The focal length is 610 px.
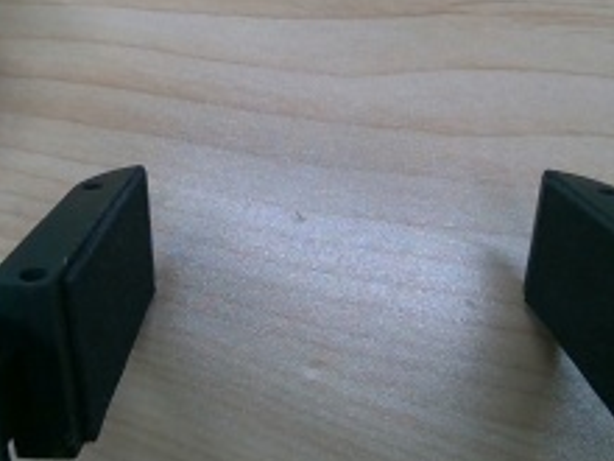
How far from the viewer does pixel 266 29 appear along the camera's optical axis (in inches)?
5.13

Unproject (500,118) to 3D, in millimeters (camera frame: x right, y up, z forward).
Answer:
(39, 23, 122)

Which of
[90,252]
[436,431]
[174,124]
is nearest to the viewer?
[90,252]

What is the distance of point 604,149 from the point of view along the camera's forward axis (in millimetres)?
119

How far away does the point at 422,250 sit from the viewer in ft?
0.359

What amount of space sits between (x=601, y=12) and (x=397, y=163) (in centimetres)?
6.4

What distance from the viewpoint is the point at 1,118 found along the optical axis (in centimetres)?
11.9

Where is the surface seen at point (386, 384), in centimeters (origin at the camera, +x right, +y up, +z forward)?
(1.3, -2.4, 10.0)

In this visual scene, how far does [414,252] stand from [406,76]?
4.0cm

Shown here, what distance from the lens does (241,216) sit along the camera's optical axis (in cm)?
11.1

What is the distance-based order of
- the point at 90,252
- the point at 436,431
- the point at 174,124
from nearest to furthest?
the point at 90,252, the point at 436,431, the point at 174,124

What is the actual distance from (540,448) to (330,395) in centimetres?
3.3

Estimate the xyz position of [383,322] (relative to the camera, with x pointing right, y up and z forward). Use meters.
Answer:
(0.013, -0.015, 0.104)

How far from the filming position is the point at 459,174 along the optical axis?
116 millimetres

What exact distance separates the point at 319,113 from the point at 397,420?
0.195ft

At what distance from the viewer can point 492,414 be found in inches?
3.86

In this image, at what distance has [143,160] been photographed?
0.116 meters

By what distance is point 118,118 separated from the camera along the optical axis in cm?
12.0

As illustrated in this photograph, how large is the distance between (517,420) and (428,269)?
28mm

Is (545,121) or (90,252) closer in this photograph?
(90,252)

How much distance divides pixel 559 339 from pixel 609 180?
1.71 inches

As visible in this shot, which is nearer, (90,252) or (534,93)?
(90,252)
